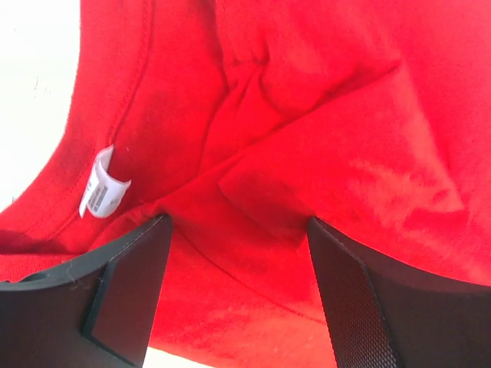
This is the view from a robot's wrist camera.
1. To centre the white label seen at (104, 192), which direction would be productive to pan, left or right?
Left
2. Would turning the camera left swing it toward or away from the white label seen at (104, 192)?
Toward
